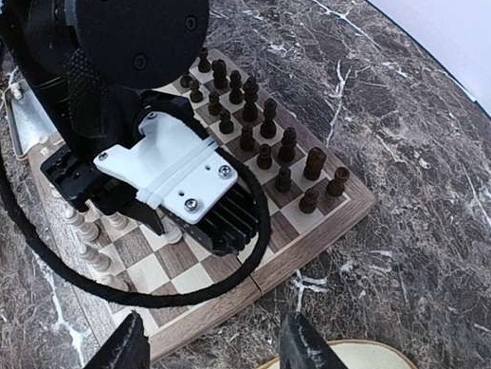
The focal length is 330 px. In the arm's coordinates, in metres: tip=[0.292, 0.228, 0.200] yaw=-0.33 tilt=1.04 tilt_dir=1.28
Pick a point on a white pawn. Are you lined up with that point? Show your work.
White pawn: at (87, 230)
Spot straight below the gripper: (229, 346)
Gap right in the picture ≈ -0.127 m
Gap up in the picture ≈ 0.097 m
Picture right, in the arm's axes = (cos(yaw), sin(yaw)) = (cos(-0.33), sin(-0.33)) = (0.946, -0.324)
Picture up, in the arm's axes = (-sin(yaw), cos(yaw)) = (0.324, 0.946)
Move = gap right * picture right + gap up * picture up = -0.127 * (0.946, -0.324) + 0.097 * (0.324, 0.946) = (-0.089, 0.133) m
Target = tip + move = (0.292, 0.228) + (-0.089, 0.133) = (0.203, 0.361) m
Length of the move = sqrt((-0.089)^2 + 0.133^2) = 0.160 m
Lined up (within 0.02 m)? 0.160 >= 0.02, so no
